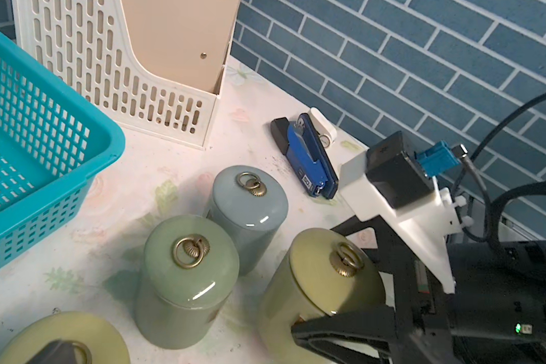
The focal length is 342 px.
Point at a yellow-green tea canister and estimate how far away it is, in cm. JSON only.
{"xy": [315, 286], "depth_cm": 25.4}
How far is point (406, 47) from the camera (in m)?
0.594
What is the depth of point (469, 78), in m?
0.560
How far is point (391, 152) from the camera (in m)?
0.200
